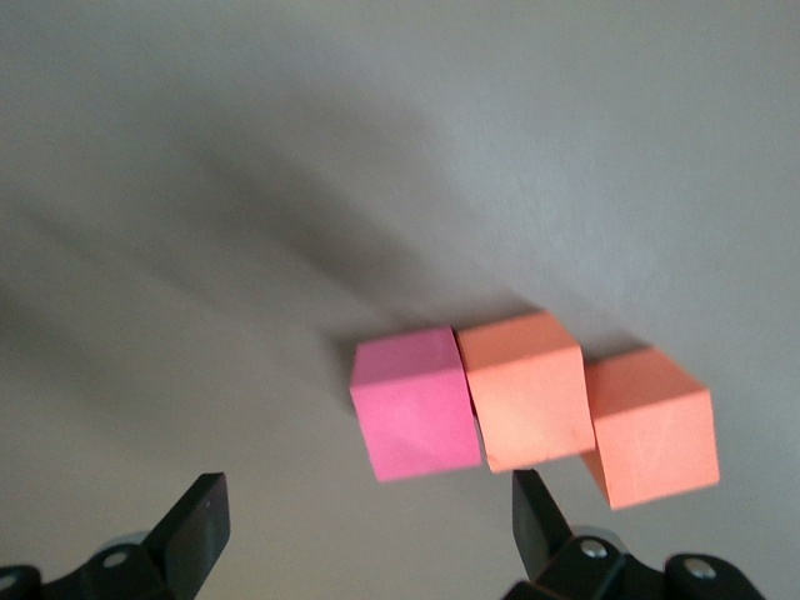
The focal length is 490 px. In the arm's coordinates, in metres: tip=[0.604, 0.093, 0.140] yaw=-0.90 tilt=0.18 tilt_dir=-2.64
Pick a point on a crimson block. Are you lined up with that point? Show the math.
Crimson block: pixel (414, 404)
Going straight down, the gripper lands at: (389, 331)
Offset right in the picture ~ 0.015 m
Offset up in the picture ~ -0.020 m
Picture right, in the arm's axes = (cos(yaw), sin(yaw)) = (cos(-0.90), sin(-0.90)) = (0.622, -0.783)
Picture up, in the arm's axes = (-sin(yaw), cos(yaw)) = (0.783, 0.622)
Move = offset right * picture right + offset up * picture up = 0.015 * (0.622, -0.783) + (-0.020) * (0.783, 0.622) = (-0.006, -0.024) m
New position = tip + move = (0.604, 0.093) + (-0.006, -0.024) = (0.598, 0.069) m
Length of the move = sqrt((-0.006)**2 + (-0.024)**2) = 0.025 m
Lined up (within 0.02 m)? 0.025 >= 0.02, so no
